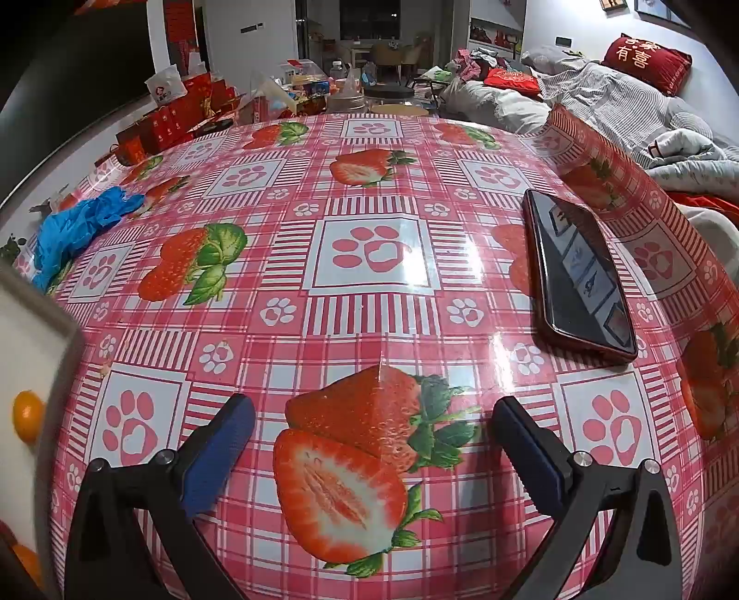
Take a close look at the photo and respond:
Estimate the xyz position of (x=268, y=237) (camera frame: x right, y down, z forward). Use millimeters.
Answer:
(-70, -53, 180)

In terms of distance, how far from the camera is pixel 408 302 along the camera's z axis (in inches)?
5.75

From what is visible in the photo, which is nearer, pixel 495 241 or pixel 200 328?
pixel 200 328

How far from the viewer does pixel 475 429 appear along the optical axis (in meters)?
0.107

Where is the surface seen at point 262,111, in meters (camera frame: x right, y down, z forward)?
(-0.239, -0.442, 0.466)

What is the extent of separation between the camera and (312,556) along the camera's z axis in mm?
76

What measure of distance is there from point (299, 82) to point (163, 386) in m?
0.952

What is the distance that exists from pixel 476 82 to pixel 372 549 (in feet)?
7.904

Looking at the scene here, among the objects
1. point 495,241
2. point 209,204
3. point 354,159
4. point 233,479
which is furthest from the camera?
point 354,159

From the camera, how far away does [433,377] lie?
0.122 metres

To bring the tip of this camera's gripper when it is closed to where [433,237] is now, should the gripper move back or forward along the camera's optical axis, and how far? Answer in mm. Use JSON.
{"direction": "forward", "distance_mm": 47}

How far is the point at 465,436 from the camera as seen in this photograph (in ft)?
0.347

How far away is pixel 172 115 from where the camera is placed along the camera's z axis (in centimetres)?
118.6

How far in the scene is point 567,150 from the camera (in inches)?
10.44

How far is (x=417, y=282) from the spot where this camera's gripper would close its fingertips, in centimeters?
6.3

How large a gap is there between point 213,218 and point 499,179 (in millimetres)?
266

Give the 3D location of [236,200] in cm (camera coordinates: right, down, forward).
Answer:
(-11.8, -10.0, 21.3)

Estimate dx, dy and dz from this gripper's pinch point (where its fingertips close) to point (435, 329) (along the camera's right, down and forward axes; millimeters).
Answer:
(31, -28, 6)

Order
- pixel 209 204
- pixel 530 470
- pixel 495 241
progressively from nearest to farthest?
pixel 530 470
pixel 495 241
pixel 209 204

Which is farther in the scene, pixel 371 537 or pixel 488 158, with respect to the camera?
pixel 488 158

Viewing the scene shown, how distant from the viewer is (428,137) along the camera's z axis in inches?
11.71

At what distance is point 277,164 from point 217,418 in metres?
0.260

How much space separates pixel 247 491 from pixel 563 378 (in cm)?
15.5

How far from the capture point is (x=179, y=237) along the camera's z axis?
187 millimetres

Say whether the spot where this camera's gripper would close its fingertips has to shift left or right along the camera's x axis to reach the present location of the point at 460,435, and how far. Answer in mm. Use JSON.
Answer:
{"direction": "right", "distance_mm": 36}

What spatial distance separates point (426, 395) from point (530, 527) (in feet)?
0.255
